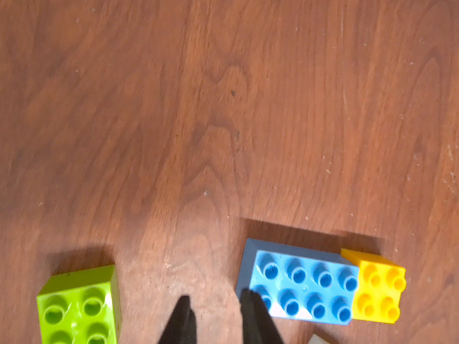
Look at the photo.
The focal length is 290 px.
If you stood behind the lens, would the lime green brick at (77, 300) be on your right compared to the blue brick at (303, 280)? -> No.
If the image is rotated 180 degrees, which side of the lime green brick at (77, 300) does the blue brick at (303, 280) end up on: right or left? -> Left.
